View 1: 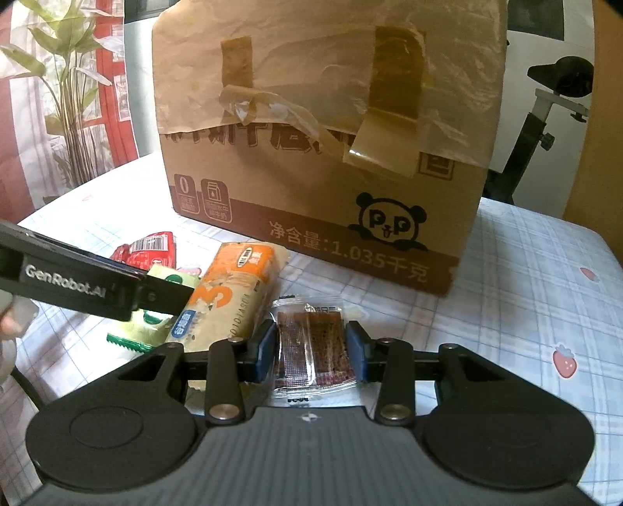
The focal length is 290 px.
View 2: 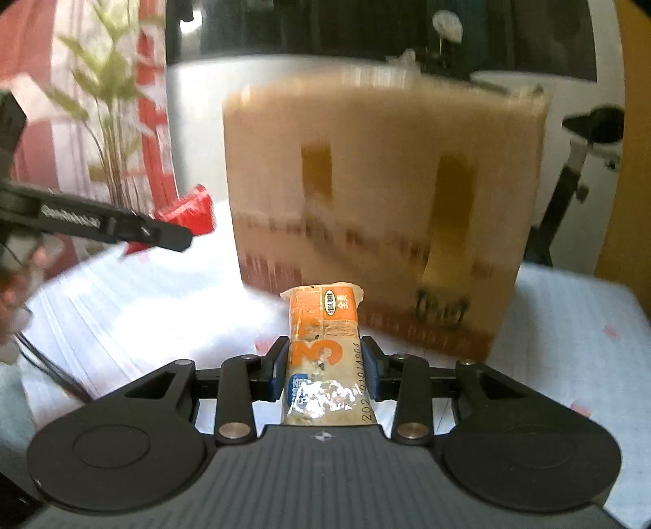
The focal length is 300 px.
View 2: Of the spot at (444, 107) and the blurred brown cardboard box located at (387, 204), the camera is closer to the spot at (444, 107).
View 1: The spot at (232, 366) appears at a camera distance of 78 mm.
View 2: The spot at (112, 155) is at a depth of 599 mm.
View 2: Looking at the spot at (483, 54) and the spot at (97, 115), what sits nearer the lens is the spot at (97, 115).
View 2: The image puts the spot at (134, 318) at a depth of 312 mm.
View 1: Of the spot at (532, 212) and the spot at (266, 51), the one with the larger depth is the spot at (532, 212).
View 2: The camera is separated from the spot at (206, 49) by 1029 mm.
